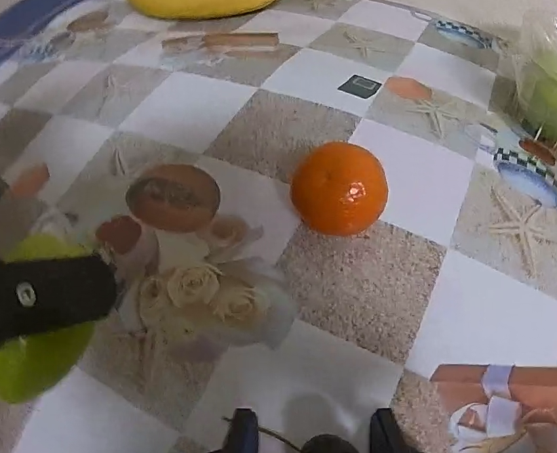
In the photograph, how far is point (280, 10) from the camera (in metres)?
0.325

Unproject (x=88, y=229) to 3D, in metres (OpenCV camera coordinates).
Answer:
(-0.098, -0.003, 0.193)

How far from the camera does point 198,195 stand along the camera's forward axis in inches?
7.86

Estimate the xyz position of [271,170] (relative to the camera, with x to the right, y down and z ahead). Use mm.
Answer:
(-4, -29, 206)

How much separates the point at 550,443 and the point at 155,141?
0.252m

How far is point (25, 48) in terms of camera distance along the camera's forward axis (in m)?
0.350

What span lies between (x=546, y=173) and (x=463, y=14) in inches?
8.00

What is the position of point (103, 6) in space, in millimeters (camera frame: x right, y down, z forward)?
(-198, -261, 380)

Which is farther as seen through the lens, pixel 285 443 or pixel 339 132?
pixel 339 132

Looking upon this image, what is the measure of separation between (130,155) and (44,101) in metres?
0.128

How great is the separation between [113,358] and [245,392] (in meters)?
0.060

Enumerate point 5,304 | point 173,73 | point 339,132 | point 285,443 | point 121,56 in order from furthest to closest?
1. point 121,56
2. point 173,73
3. point 339,132
4. point 285,443
5. point 5,304

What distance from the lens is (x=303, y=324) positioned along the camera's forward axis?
15.7cm

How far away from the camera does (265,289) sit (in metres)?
0.168

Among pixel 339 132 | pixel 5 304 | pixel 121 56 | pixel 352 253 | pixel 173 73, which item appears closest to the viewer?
pixel 5 304

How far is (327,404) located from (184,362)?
5.9 centimetres

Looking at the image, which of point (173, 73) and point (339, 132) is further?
point (173, 73)

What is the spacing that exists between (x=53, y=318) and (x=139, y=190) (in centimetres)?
12.5

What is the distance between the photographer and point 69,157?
227 mm

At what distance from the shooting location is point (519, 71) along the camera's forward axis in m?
0.213

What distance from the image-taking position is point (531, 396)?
132 mm

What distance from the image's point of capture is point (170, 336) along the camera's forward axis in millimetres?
158

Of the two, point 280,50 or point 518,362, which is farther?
point 280,50
